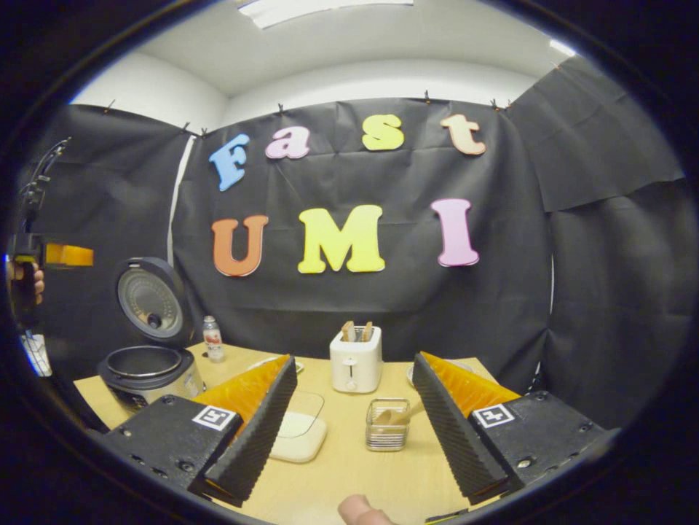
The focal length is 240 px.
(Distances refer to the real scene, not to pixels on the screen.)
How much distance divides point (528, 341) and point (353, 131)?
1381 millimetres

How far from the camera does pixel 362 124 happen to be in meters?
1.02

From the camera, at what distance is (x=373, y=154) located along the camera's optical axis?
98.0cm

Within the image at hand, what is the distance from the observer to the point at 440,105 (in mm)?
967

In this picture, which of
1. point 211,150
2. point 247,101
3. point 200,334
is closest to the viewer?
point 200,334

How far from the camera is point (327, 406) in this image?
482mm

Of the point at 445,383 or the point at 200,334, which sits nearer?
the point at 445,383

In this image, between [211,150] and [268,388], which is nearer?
[268,388]

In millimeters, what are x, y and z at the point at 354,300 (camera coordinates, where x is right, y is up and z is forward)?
(21, -168, 896)

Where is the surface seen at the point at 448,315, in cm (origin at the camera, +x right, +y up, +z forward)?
(37.9, -22.8, 82.0)

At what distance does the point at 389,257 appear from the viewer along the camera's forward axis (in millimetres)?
895

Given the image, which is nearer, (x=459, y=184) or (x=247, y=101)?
(x=459, y=184)

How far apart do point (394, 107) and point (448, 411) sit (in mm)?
1412

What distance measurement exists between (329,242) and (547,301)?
1000 mm

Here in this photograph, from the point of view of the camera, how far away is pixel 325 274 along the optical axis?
937mm

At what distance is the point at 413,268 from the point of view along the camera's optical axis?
86.4 centimetres

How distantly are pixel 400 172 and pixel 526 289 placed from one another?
2.606ft

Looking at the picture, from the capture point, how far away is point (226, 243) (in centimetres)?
101.3

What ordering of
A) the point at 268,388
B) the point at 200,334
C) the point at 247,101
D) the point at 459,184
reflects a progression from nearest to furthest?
the point at 268,388 < the point at 459,184 < the point at 200,334 < the point at 247,101

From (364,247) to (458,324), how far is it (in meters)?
0.51

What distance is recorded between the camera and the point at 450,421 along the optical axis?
71 millimetres

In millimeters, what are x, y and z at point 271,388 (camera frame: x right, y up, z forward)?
(-41, -74, 101)

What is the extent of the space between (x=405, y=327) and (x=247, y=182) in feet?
3.52
